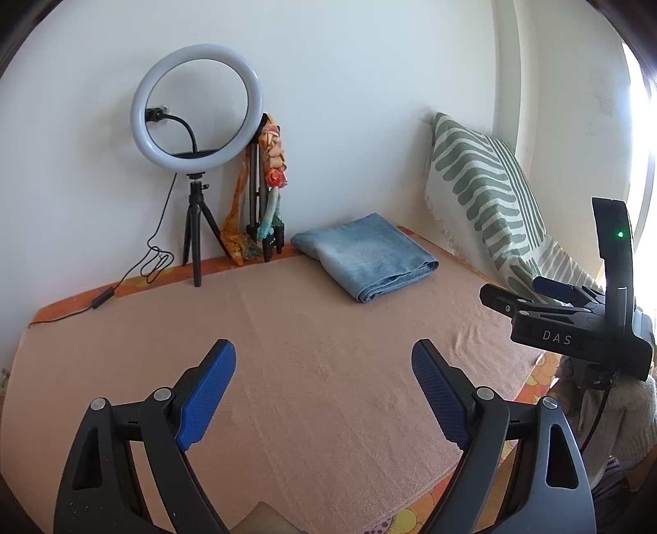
Locate a colourful scarf with one point.
=> (x=271, y=205)
Say how far the light blue denim pants at pixel (x=366, y=255) is from pixel (x=234, y=256). Give it in inches.
=> 11.4 in.
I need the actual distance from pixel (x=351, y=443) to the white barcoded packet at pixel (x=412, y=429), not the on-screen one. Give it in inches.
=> I don't see the white barcoded packet anywhere in the frame.
Please report the distance between the lens and the small tripod at pixel (x=196, y=233). Give it in inches.
=> 17.8 in.
From this vantage point, how far off is pixel (x=331, y=198)? Give it in inches.
=> 25.7 in.
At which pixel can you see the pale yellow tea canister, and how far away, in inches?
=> I can't see the pale yellow tea canister here.
i need the depth for the peach blanket at pixel (x=288, y=370)
Give it in inches.
=> 12.6 in.
